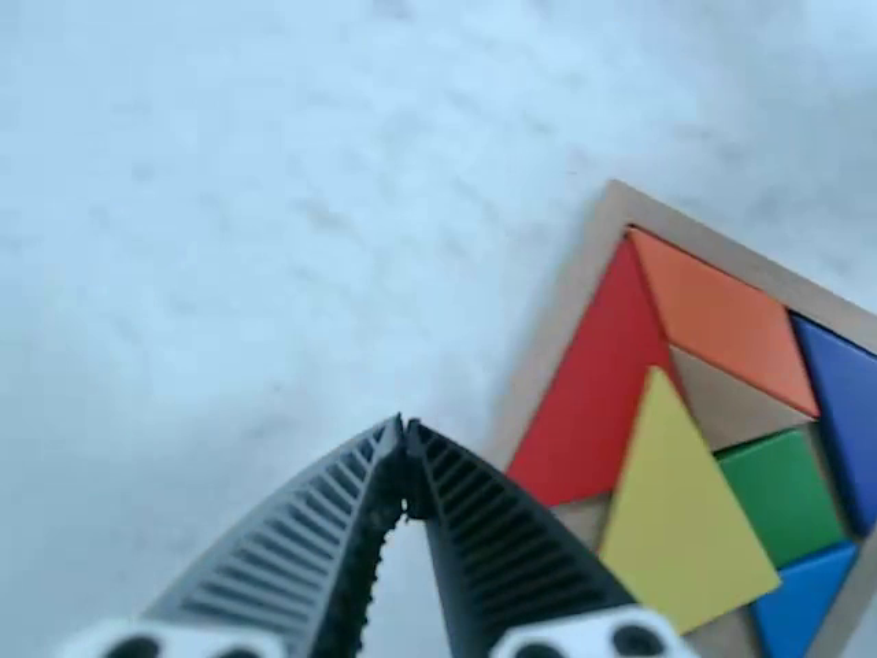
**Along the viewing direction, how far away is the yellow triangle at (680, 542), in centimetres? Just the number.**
17.9

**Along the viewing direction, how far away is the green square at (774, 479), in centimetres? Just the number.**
17.9

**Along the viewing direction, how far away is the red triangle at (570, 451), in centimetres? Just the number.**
18.1

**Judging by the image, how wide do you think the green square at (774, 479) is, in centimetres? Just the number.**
2.3

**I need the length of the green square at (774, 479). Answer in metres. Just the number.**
0.036

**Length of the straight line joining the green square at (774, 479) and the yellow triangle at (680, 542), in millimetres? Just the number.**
33

